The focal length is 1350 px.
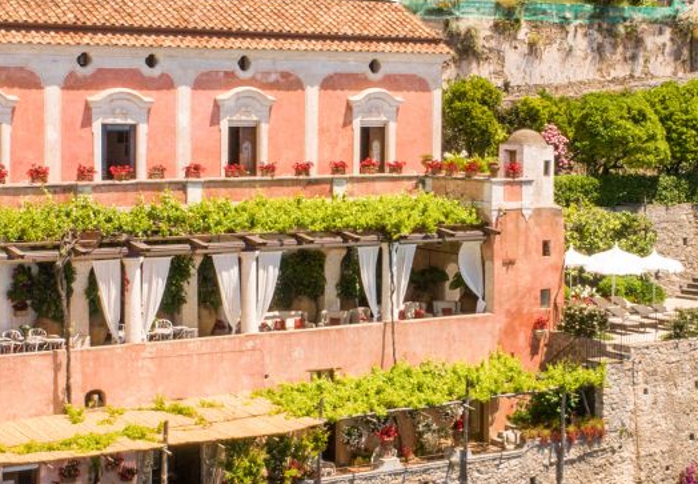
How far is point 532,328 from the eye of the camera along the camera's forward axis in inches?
1295

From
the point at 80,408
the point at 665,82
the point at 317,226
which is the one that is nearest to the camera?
the point at 80,408

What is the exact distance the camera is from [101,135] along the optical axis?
29.3 metres

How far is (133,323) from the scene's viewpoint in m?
27.3

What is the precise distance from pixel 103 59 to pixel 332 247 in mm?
6522

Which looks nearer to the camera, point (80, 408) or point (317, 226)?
point (80, 408)

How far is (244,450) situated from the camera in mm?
24867

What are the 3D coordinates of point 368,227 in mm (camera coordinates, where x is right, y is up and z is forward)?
(398, 327, 30429)

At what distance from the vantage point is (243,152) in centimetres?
3160

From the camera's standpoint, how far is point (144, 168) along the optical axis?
97.6 ft

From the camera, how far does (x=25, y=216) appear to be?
1026 inches

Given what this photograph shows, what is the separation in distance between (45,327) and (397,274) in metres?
8.44

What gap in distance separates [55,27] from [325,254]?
797 cm

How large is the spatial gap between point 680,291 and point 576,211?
4000 mm

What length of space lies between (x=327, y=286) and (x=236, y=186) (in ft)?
10.2

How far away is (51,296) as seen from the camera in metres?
26.8

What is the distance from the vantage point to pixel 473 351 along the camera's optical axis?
32.1 m

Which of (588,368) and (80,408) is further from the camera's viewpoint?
(588,368)

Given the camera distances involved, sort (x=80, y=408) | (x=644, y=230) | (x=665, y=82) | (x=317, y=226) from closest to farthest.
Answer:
(x=80, y=408), (x=317, y=226), (x=644, y=230), (x=665, y=82)

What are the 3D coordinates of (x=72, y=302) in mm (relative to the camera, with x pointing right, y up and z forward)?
(-5589, -1218, 26902)

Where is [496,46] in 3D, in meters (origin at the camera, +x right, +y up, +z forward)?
(4.72, 6.41, 45.32)

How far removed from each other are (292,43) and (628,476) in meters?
12.5
